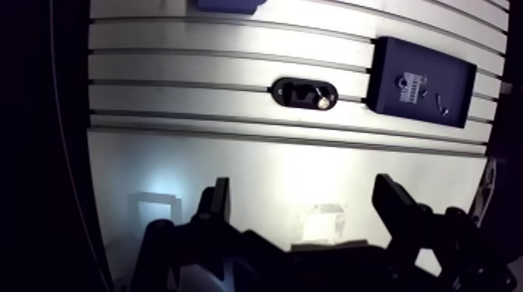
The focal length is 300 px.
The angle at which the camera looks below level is 72 degrees.
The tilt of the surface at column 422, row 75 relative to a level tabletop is 2 degrees.
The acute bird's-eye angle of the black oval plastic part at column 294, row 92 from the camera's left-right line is 6 degrees.
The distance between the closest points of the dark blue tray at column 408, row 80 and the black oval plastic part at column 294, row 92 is 5 cm.
